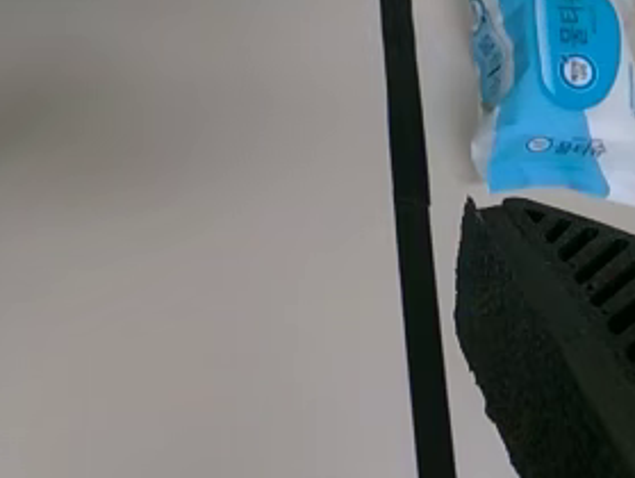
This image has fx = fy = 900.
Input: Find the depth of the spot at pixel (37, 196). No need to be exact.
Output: In this image, the depth of the spot at pixel (37, 196) is roughly 46cm.
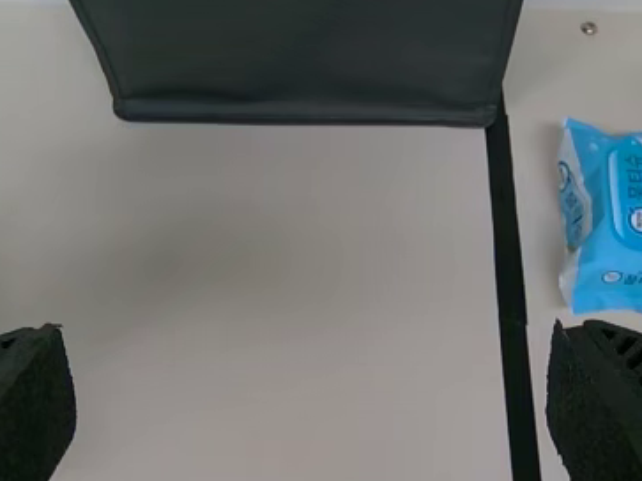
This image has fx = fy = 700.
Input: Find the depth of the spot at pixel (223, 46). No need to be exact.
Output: In this image, the depth of the spot at pixel (223, 46) is roughly 50cm.
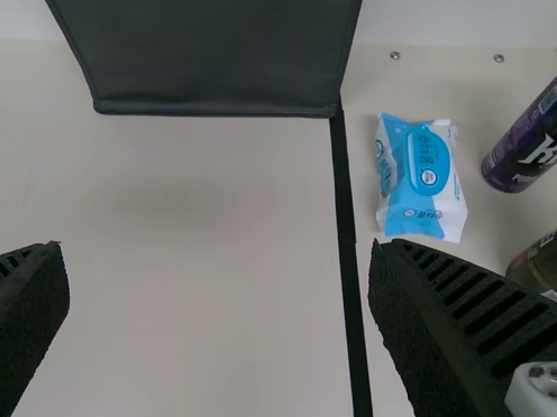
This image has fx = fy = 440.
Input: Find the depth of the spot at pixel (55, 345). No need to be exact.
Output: In this image, the depth of the spot at pixel (55, 345) is roughly 40cm.
